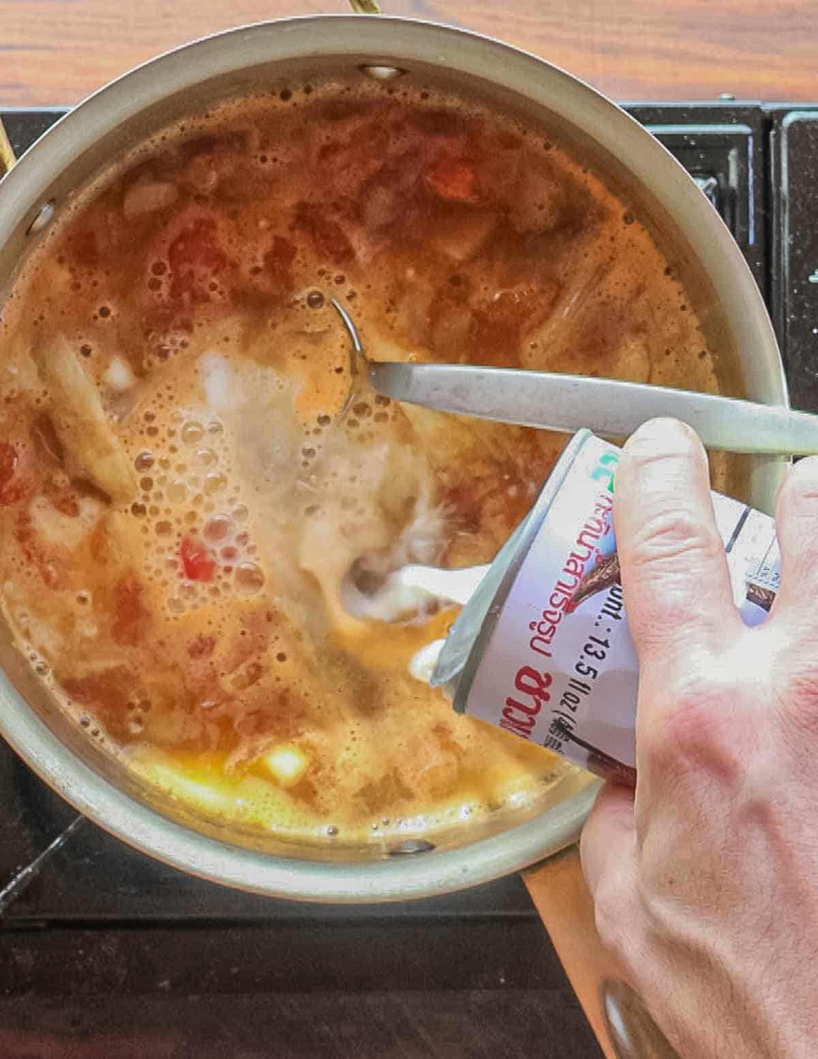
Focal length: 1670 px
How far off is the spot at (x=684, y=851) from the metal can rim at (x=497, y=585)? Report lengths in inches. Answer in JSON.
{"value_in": 3.0}

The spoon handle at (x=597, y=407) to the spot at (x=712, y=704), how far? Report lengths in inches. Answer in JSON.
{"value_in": 4.0}

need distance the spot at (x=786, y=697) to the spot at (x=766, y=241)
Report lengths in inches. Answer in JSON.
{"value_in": 7.6}

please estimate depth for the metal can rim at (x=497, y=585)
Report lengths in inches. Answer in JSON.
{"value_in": 15.8}

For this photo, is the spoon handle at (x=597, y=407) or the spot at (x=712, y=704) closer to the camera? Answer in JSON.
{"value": "spot at (x=712, y=704)"}

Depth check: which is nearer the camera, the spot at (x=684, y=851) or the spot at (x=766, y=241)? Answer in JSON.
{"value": "spot at (x=684, y=851)"}

